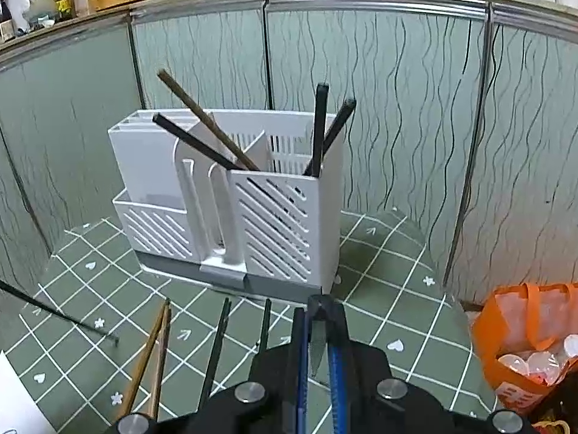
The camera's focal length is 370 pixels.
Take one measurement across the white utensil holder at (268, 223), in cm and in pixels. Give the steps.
Real size ~ 18.3 cm
Opposite edges: (221, 284), (227, 110)
Apparent size = sqrt((227 - 221)**2 + (284 - 110)**2) = 174 px
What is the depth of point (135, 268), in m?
0.45
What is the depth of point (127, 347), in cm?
34.8
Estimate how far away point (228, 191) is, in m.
0.33
